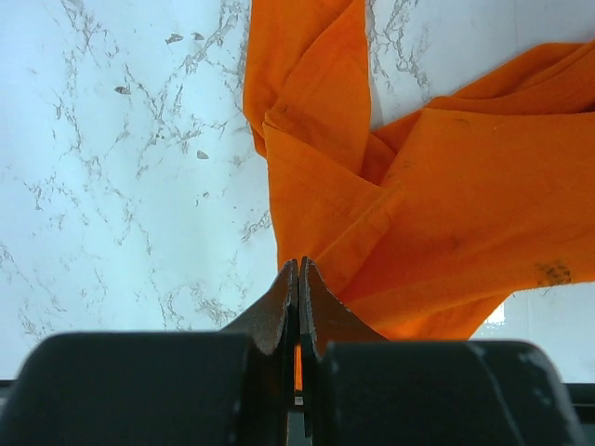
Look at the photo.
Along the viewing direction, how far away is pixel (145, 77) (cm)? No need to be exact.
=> approximately 30 cm
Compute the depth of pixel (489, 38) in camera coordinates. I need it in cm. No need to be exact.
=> approximately 24 cm
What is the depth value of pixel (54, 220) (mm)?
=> approximately 353 mm
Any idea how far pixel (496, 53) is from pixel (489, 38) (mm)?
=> approximately 11 mm
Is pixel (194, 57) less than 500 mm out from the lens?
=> yep
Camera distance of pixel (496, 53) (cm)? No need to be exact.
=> approximately 24 cm
